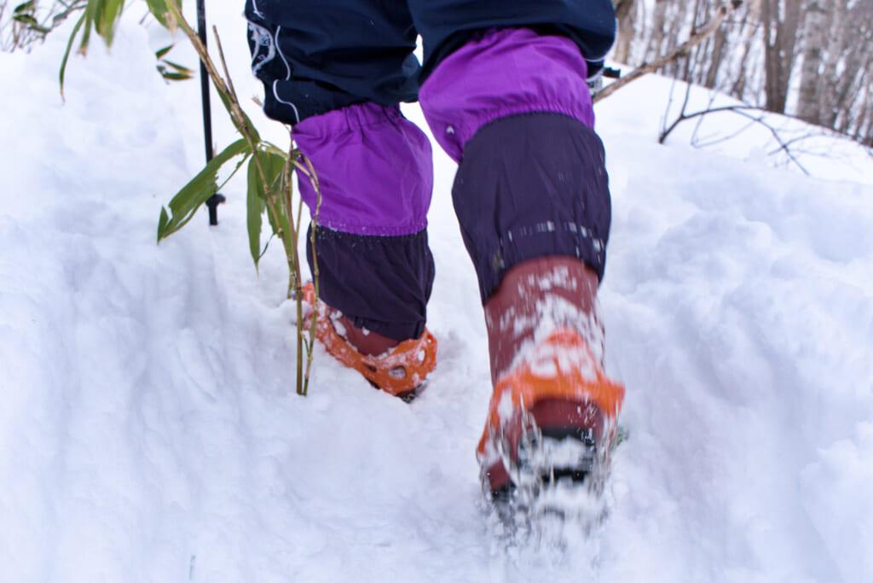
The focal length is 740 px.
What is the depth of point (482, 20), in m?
0.887
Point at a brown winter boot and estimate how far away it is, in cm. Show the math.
Location: (546, 380)
Endpoints: (534, 494), (552, 256)
Size in the image = √((552 - 534)² + (494 - 256)²) = 239 px
Physical size ≈ 24.0 cm
Distance from the camera = focal length × physical size / size in the image = 740 × 24.0 / 239 = 74.3 cm
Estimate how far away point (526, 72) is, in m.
0.854
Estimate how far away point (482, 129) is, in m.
0.864
